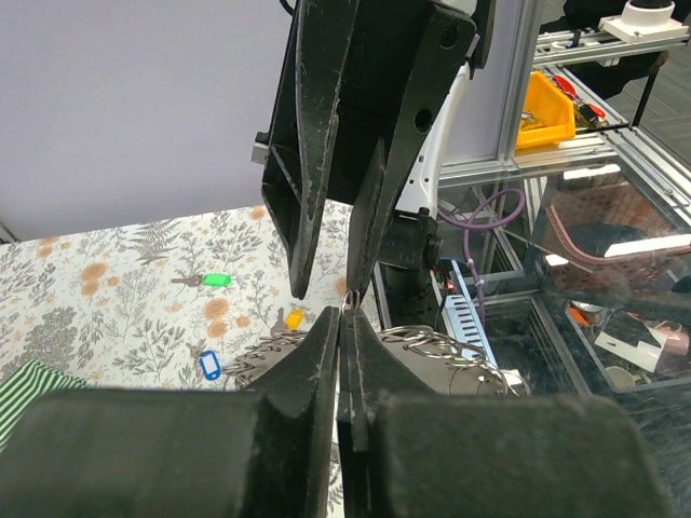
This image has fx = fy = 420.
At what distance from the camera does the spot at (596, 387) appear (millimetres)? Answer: 492 millimetres
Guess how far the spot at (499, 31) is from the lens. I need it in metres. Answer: 0.674 metres
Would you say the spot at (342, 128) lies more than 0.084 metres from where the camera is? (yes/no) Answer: yes
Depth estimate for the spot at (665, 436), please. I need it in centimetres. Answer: 44.6 centimetres
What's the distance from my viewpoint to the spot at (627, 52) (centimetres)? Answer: 109.6 centimetres
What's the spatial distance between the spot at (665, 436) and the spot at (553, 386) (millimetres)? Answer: 116 millimetres
